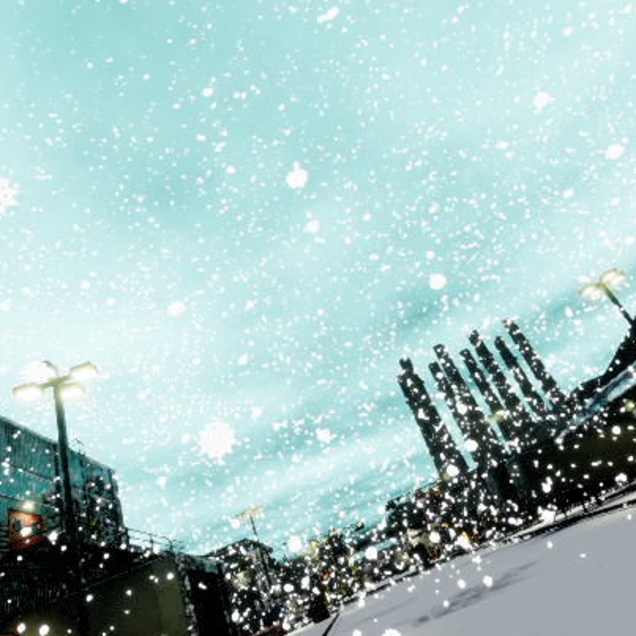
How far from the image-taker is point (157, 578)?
1994 centimetres

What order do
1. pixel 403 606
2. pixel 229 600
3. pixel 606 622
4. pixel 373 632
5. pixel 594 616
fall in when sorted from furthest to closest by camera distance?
pixel 229 600 > pixel 403 606 > pixel 373 632 > pixel 594 616 > pixel 606 622

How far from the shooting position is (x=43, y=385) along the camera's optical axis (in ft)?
52.8

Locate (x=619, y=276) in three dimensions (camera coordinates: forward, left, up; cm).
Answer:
(2698, -1612, 224)

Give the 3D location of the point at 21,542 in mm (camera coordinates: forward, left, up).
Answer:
(25282, 14615, -10992)

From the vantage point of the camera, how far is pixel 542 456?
31.0 m

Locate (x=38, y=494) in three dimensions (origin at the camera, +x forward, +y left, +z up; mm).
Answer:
(28535, 15583, -9809)

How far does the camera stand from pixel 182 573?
2116 cm

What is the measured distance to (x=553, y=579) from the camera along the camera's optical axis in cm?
1189

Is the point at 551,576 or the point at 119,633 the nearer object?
the point at 551,576

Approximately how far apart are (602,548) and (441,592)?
405 inches

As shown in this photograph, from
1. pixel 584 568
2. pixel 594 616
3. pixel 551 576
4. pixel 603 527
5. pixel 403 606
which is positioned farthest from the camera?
pixel 403 606

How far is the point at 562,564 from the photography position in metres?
14.0

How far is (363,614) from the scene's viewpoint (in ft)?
99.0

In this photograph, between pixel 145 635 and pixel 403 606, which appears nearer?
pixel 145 635

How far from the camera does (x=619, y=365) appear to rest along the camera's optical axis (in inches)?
1694

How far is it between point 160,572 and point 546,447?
908 inches

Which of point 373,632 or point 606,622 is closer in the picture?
point 606,622

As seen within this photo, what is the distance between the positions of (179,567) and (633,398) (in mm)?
39063

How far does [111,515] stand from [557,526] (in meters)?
30.5

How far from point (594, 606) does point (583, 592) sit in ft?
5.32

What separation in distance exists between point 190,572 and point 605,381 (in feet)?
129

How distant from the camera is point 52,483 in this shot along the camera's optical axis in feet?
99.4
